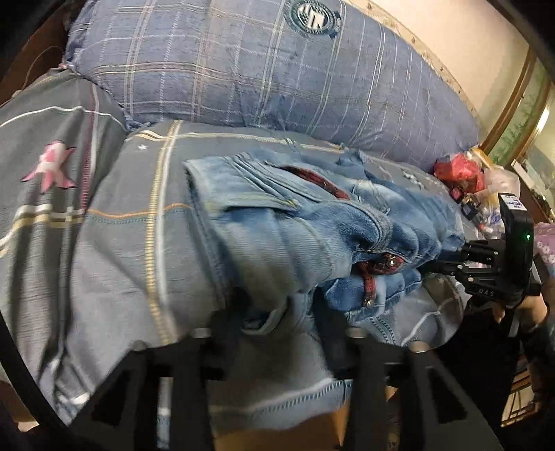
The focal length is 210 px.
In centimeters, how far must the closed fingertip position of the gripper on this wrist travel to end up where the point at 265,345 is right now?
7.2

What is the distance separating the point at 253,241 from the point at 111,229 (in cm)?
18.0

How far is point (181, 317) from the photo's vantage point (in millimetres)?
157

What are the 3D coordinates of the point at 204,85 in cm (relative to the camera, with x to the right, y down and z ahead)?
(-14.6, -31.1, 33.6)

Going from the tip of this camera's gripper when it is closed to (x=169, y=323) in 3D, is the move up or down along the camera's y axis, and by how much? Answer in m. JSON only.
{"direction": "down", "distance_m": 0.036}

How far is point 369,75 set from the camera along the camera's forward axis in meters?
0.427

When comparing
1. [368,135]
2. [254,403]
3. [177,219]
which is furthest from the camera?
[368,135]

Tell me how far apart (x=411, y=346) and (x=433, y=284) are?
11.87 inches

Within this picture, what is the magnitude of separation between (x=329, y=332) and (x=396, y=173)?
54.1cm

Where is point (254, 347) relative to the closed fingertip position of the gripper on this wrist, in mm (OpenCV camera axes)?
(-19, 60, 37)

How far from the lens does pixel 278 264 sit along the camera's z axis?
0.360ft

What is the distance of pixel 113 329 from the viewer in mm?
128

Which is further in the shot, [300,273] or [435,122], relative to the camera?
[435,122]

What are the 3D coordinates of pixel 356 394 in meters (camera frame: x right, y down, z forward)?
(0.024, 0.047, 0.048)

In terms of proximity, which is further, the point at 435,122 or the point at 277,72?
the point at 435,122

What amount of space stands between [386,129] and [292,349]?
66.9cm

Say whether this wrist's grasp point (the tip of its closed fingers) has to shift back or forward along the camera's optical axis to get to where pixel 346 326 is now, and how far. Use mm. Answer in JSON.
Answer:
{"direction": "back", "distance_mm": 46}

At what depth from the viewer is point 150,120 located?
1.141ft

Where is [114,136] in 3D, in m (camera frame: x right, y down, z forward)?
(-0.275, -0.172, 0.254)

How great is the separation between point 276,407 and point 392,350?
0.132 meters

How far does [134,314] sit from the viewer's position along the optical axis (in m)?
0.144

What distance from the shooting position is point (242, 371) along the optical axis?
15.2 centimetres

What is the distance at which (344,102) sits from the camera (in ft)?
1.503

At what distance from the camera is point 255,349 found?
0.547 feet

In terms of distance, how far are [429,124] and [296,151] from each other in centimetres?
67.3

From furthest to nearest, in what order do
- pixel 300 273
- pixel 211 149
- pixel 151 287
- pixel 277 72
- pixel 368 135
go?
pixel 368 135 > pixel 277 72 > pixel 211 149 > pixel 151 287 > pixel 300 273

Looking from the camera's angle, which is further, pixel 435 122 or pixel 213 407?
pixel 435 122
